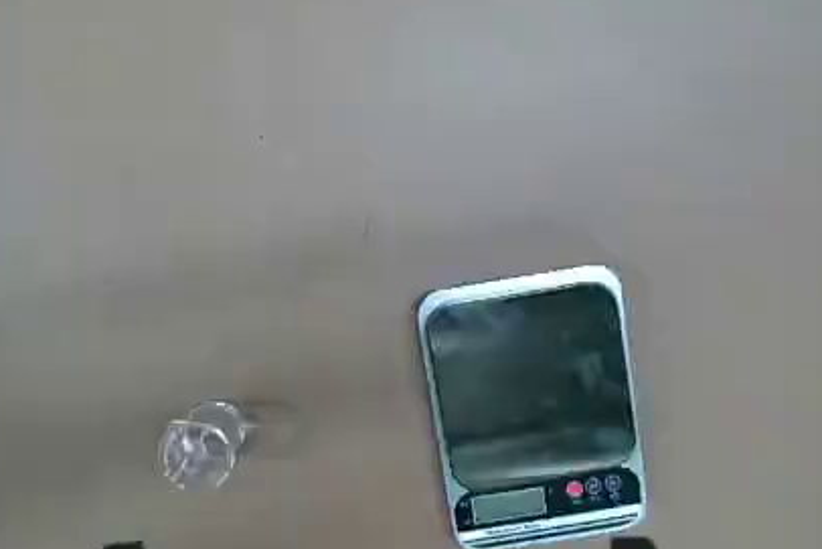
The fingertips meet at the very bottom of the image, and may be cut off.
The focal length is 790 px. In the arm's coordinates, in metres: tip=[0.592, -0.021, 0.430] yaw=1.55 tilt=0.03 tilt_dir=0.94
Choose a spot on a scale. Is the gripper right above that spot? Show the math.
Scale: at (529, 367)
Spot straight below the gripper: (406, 268)
Error right in the image ≈ 0.086 m
Error up in the image ≈ -0.068 m
Image right, in the arm's axes = (cos(yaw), sin(yaw)) = (cos(1.55), sin(1.55)) = (0.021, 1.000)
Image up, in the arm's axes = (-sin(yaw), cos(yaw)) = (-1.000, 0.021)
Move = error right * image right + error up * image up = 0.086 * (0.021, 1.000) + (-0.068) * (-1.000, 0.021) = (0.070, 0.085) m
Goal = tip + move = (0.592, -0.021) + (0.070, 0.085) = (0.662, 0.064) m
Distance to move = sqrt(0.070^2 + 0.085^2) = 0.110 m
Lined up (within 0.02 m)? 0.110 >= 0.02, so no
